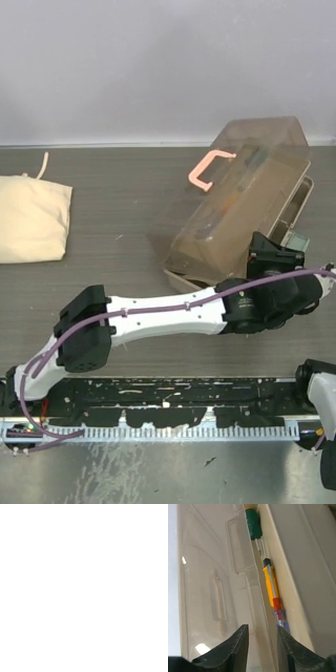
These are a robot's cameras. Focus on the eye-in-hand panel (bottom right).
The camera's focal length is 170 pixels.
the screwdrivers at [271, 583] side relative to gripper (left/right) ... right
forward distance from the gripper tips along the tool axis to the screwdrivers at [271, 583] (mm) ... 138
